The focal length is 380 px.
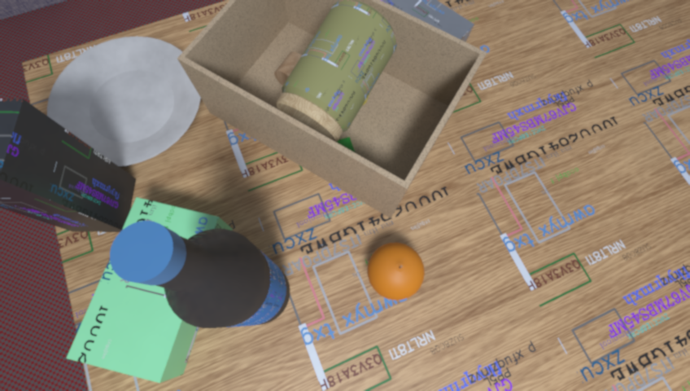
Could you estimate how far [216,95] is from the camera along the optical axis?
465 millimetres

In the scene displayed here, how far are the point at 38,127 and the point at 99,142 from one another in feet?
0.606

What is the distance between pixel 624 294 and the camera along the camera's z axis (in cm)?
47.9

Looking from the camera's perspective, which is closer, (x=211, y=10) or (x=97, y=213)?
(x=97, y=213)

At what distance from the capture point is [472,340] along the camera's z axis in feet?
1.499

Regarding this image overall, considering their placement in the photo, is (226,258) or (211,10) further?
(211,10)

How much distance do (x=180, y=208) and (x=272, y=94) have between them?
0.721 ft

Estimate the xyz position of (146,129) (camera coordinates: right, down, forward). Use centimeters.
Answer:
(-27.9, -9.2, 52.9)

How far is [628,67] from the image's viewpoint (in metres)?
0.589

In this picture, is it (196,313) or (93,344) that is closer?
(196,313)

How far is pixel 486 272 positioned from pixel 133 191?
0.476m

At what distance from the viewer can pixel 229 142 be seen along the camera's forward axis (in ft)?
1.741

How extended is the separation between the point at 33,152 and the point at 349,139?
0.339m

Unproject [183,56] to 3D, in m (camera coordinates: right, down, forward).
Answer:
(-0.185, -0.159, 0.432)

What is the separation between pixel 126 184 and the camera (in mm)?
486

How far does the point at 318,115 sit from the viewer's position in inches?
15.73

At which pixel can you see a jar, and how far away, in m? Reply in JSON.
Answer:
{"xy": [338, 68], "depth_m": 0.400}

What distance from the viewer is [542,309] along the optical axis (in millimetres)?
471

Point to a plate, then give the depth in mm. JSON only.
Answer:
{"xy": [125, 98], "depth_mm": 544}

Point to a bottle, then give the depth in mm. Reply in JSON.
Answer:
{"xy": [203, 274], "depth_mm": 228}
